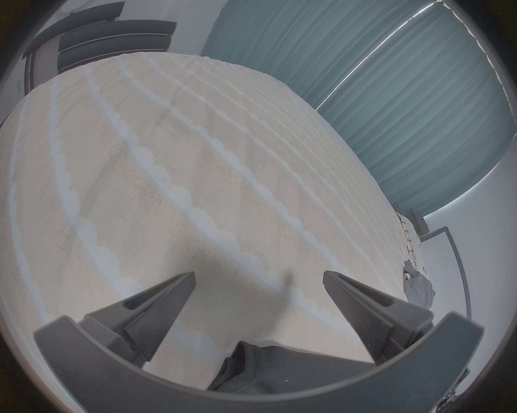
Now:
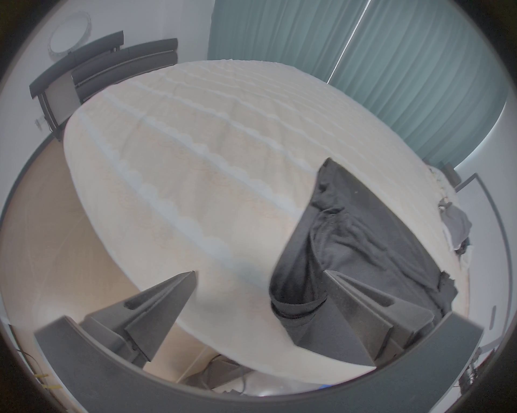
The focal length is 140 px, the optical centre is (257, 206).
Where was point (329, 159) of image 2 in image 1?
[247, 357]
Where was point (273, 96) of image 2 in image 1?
[217, 129]
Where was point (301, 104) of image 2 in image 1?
[264, 149]
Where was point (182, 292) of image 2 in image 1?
on the gripper
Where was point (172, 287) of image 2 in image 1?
on the gripper
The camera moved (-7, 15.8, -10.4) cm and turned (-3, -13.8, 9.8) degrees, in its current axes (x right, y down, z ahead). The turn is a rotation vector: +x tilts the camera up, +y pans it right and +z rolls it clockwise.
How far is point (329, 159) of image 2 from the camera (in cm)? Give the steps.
In image 1: (247, 357)
Lens distortion: too large to triangulate
Depth by eye ≈ 17.0 cm
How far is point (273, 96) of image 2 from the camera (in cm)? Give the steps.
In image 1: (217, 129)
Lens distortion: too large to triangulate
Depth by eye ≈ 28.5 cm
